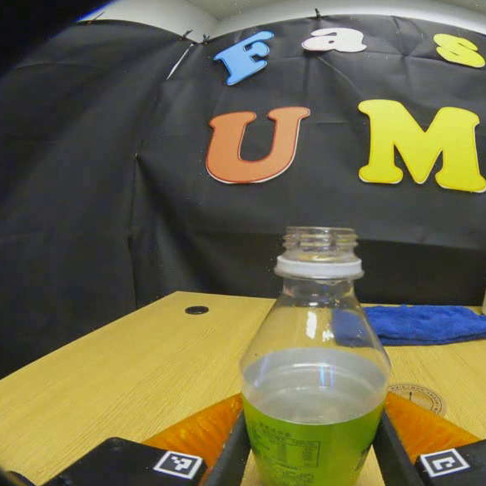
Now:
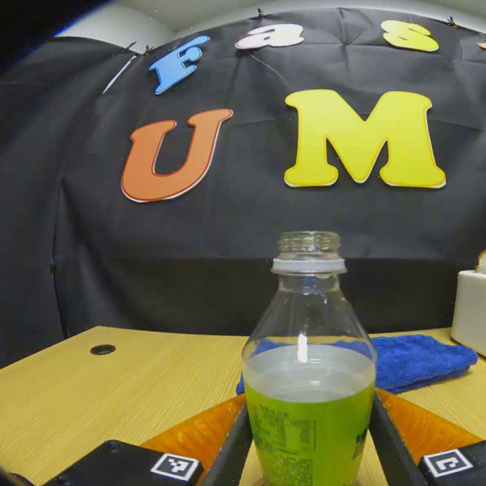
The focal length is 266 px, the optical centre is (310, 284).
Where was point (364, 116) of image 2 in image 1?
[424, 128]
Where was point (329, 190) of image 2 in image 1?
[395, 187]
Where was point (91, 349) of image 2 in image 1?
[186, 310]
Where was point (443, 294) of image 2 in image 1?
[478, 276]
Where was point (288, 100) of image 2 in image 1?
[360, 107]
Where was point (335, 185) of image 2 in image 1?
[400, 184]
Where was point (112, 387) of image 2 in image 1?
[225, 336]
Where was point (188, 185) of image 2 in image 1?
[274, 173]
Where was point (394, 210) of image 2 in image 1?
[444, 208]
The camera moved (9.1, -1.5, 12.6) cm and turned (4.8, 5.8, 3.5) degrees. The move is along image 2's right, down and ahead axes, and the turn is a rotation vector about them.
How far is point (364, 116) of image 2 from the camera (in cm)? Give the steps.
In image 1: (424, 128)
Lens distortion: too large to triangulate
Depth by eye: about 45.3 cm
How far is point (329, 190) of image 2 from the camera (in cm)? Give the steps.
In image 1: (395, 187)
Lens distortion: too large to triangulate
Depth by eye: about 46.9 cm
